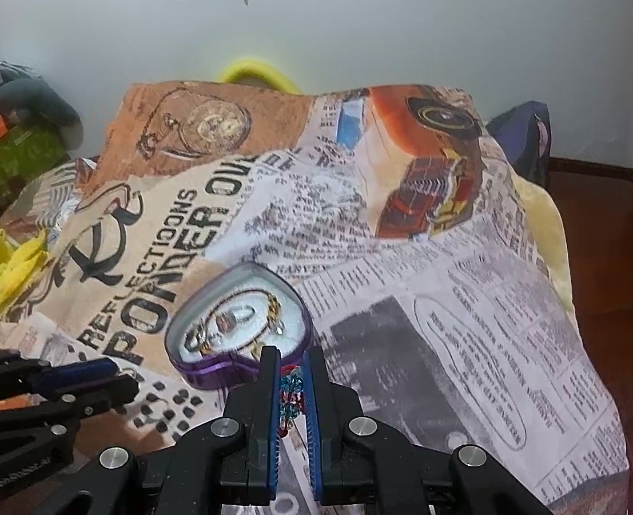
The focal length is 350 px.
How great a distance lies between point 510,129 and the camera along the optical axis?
114.4 cm

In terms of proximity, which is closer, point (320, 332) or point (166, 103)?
point (320, 332)

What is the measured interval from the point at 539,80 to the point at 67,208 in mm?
1737

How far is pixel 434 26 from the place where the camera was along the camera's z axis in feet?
3.567

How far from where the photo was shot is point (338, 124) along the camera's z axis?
0.655m

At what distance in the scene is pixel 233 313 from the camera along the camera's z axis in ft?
0.798

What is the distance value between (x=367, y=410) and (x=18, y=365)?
20.8 centimetres

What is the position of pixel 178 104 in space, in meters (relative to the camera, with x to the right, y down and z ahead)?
(-0.256, -0.294, 0.589)

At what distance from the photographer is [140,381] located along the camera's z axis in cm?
22.5

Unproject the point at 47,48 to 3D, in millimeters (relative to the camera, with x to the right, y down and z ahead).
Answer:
(-1215, -1004, 1068)

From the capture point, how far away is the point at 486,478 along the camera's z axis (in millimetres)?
58

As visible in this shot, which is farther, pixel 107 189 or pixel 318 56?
pixel 318 56

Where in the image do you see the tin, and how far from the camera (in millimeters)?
[211, 371], 209 millimeters

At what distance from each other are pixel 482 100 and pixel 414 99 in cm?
90.0

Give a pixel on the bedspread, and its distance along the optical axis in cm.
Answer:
(410, 293), 26.2 cm

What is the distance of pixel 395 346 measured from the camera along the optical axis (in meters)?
0.230

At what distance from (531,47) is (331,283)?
1492 millimetres

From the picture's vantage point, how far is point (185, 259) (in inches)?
12.06

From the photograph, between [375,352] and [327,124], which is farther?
[327,124]
